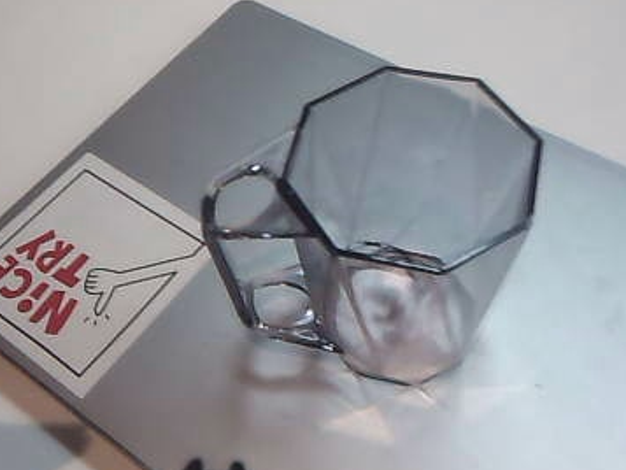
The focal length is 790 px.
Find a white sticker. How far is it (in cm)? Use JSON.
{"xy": [85, 267], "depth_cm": 35.4}
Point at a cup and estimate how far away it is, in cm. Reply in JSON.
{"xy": [365, 235], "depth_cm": 34.9}
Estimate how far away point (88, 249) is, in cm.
35.9
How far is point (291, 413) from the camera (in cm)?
30.9
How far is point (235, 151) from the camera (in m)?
0.386
